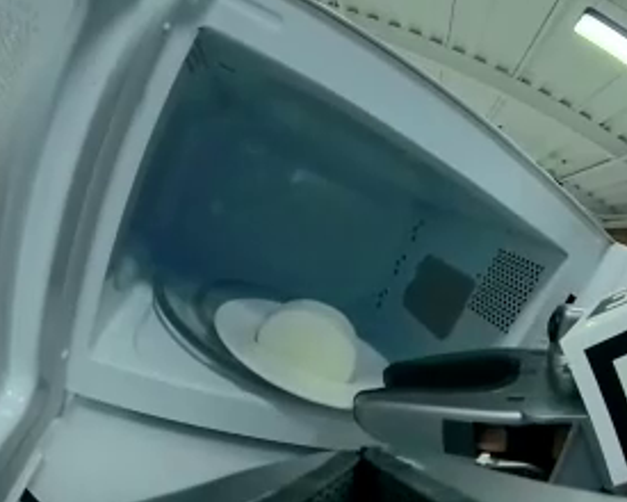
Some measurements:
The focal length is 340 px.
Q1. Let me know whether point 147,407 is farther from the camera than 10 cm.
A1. Yes

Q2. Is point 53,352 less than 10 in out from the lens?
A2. Yes

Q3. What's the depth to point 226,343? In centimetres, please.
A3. About 23.1 cm

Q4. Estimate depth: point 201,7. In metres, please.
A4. About 0.137 m

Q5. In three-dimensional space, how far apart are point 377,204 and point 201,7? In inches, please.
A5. About 13.5 in

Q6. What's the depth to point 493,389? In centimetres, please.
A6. About 14.3 cm

